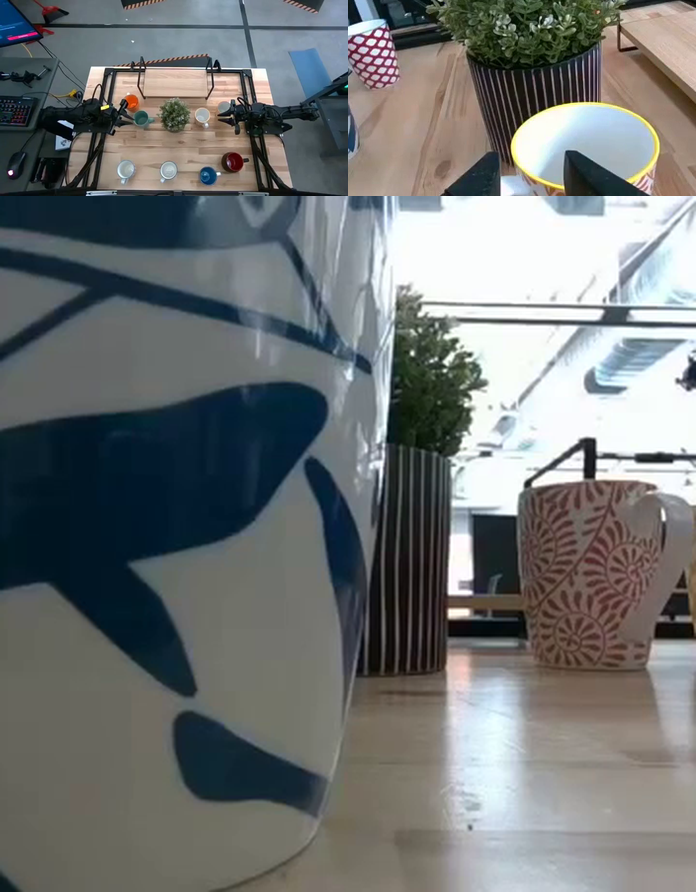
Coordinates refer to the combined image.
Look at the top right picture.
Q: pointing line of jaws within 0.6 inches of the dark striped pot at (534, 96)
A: No.
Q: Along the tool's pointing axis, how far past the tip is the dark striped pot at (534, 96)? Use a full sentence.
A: The approach depth from the fingertips to the dark striped pot at (534, 96) is about 6.6 inches.
